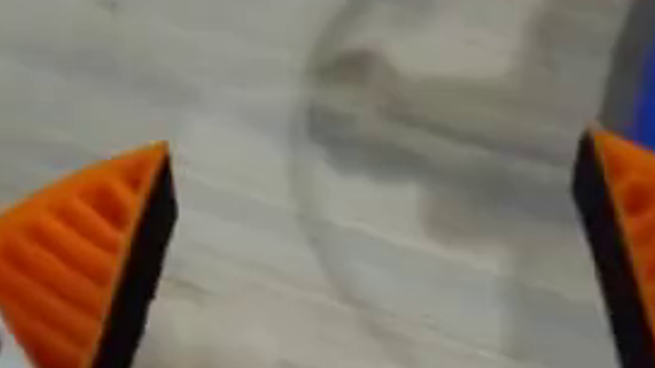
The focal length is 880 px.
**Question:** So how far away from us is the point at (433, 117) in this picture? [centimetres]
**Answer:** 40.2 centimetres

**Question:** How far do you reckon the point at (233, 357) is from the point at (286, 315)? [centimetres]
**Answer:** 3.6 centimetres

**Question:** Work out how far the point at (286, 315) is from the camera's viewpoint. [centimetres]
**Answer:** 43.8 centimetres

